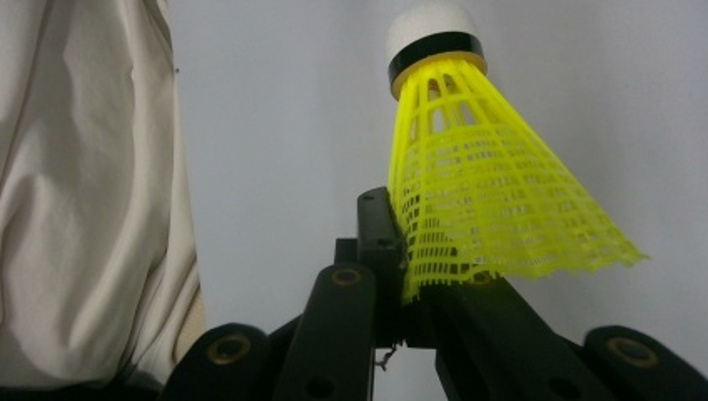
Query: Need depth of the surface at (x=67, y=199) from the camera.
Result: 0.202 m.
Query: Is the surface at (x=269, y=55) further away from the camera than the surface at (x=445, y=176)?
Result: Yes.
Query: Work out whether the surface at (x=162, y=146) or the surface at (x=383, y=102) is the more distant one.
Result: The surface at (x=162, y=146).
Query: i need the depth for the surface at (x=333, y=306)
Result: 0.063 m.
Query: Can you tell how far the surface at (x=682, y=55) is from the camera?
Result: 0.155 m.
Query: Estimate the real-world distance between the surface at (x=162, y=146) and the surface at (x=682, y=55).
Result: 0.274 m.
